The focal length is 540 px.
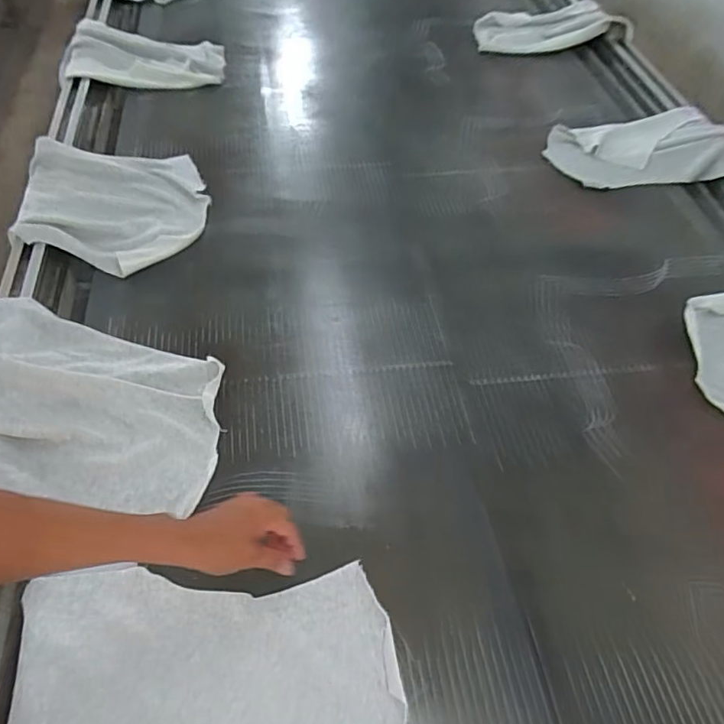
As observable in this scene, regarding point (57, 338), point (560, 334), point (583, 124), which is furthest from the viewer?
point (583, 124)

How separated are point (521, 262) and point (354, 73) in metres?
0.744

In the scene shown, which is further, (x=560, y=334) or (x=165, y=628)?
(x=560, y=334)

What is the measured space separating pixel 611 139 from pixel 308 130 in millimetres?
618

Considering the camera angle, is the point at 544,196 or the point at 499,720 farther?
the point at 544,196

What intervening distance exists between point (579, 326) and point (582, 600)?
16.50 inches

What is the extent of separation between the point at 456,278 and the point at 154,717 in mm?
728

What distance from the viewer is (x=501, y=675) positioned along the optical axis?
0.549 m

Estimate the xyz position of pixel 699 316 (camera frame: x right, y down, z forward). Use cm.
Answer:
(51.3, -6.5, 86.8)

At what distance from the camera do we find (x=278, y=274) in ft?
2.980

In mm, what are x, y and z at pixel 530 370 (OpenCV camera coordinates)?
(241, 15, 800)

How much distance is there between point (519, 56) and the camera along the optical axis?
137.7 centimetres

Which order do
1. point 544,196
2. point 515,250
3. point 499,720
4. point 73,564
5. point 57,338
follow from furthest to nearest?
point 544,196
point 515,250
point 57,338
point 499,720
point 73,564

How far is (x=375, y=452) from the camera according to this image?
705mm

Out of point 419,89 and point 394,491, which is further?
point 419,89

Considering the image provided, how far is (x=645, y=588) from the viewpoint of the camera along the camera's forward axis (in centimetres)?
61.6

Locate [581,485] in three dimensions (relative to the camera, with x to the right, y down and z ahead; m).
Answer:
(0.274, 0.159, 0.689)

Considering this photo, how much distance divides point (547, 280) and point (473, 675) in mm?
616

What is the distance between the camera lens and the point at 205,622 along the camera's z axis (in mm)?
551

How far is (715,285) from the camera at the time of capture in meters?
0.906

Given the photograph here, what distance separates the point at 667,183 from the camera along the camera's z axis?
1074mm

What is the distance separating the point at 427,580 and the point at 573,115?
1043mm

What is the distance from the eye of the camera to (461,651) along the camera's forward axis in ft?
1.835
